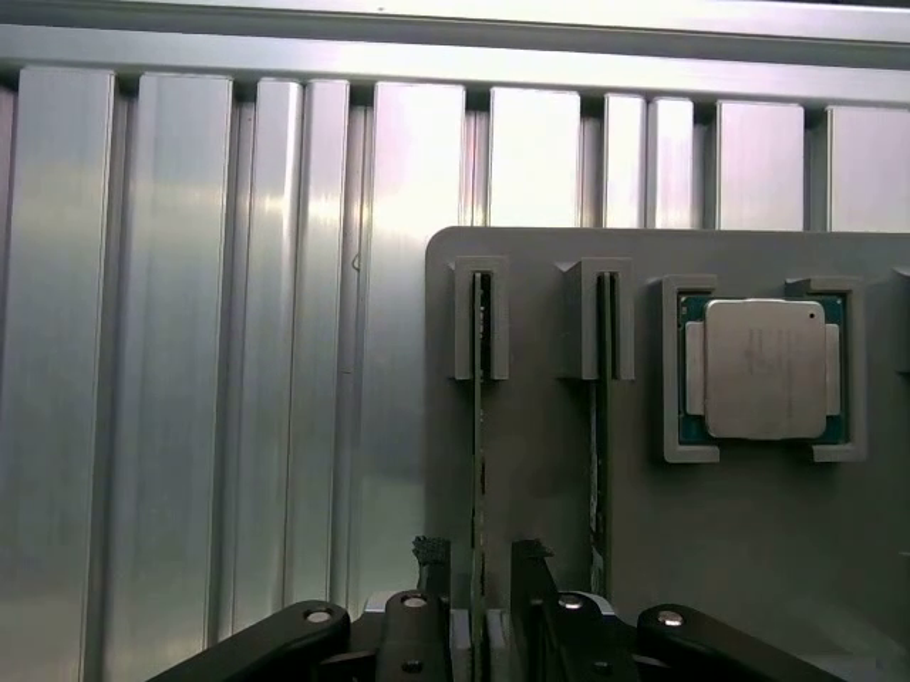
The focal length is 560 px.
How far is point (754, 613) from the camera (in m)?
0.181
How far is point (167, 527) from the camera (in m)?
0.183
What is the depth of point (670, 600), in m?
0.180
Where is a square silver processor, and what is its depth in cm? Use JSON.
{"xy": [765, 347], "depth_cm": 17.0}
